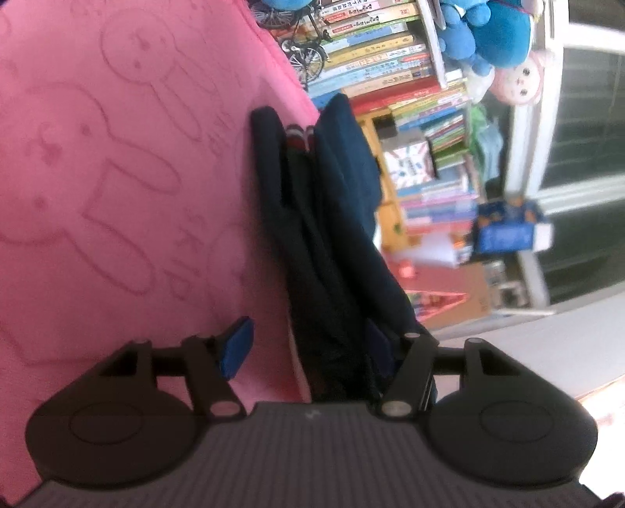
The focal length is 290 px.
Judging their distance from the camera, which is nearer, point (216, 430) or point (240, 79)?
point (216, 430)

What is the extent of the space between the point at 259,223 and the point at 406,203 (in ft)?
1.858

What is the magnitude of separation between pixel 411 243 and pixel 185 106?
79.1cm

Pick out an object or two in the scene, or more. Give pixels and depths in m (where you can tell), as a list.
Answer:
- pink rabbit-print blanket (97, 176): 0.096 m
- dark navy garment (332, 234)
- window (586, 156)

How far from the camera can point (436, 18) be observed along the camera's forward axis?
310 mm

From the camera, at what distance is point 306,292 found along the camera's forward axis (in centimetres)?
17.4

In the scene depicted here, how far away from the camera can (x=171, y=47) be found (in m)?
0.144

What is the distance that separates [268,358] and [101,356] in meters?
0.128

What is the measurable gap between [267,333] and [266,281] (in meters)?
0.039

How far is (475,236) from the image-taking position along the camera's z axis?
80.5cm

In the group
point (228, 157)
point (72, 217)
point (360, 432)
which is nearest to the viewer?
point (360, 432)

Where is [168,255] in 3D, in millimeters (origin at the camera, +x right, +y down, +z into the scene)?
(-71, 1, 132)

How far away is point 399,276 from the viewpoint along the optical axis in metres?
0.769

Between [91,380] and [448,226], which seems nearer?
[91,380]

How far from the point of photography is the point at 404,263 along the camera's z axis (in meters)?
0.761

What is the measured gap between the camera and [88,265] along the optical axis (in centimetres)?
8.9

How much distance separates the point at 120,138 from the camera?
10.9cm

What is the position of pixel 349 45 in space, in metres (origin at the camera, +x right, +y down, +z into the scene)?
(0.059, -0.330, 0.376)
